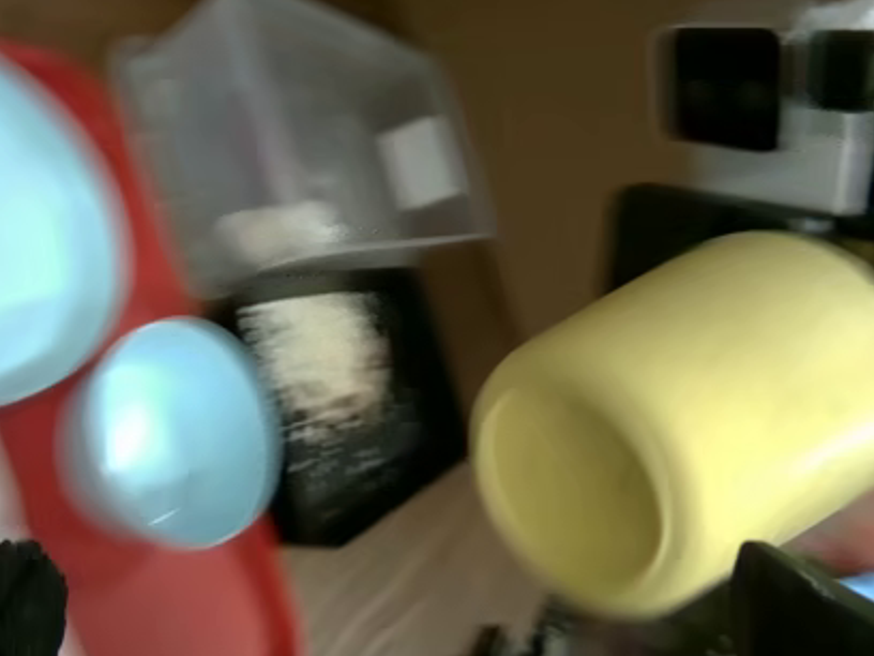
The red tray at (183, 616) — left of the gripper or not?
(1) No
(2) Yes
(2)
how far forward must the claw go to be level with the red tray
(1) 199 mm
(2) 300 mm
(1)
